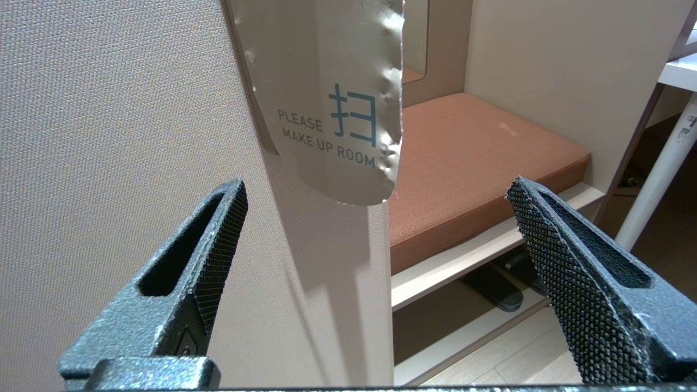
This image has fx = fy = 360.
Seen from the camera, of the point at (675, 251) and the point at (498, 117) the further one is the point at (675, 251).
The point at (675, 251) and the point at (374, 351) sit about 129.1 cm from each other.
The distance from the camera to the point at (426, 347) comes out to 94.9 cm.
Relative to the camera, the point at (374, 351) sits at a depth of 49.5 cm.
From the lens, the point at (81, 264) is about 23.1 cm away.
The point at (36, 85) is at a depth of 17.3 cm.
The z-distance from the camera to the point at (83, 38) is 17.2 cm.
